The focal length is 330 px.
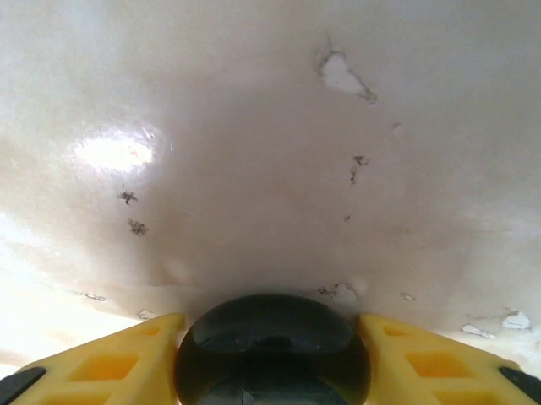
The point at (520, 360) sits 0.098 m from the camera.
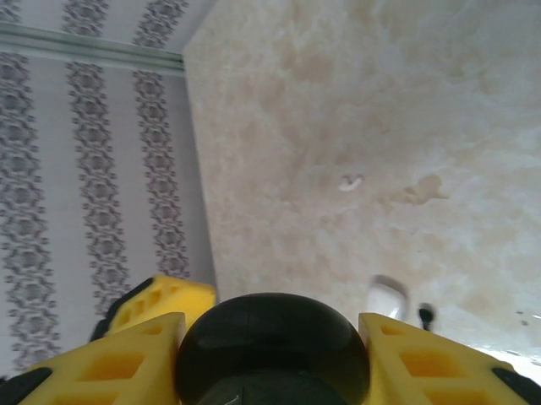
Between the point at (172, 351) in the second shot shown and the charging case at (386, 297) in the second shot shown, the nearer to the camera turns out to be the point at (172, 351) in the second shot shown.
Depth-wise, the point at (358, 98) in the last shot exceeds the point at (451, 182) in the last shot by 0.076 m.
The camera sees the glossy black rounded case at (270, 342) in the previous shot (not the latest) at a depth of 0.071 m.
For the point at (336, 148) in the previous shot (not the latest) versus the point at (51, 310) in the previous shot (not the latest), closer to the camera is the point at (336, 148) in the previous shot (not the latest).
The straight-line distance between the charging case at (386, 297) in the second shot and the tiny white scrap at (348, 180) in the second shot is 0.142 m.
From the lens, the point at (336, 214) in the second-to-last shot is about 0.073 m away.
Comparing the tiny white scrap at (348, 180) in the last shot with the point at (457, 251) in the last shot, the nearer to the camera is the point at (457, 251) in the last shot.
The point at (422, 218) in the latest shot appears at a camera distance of 0.336 m.
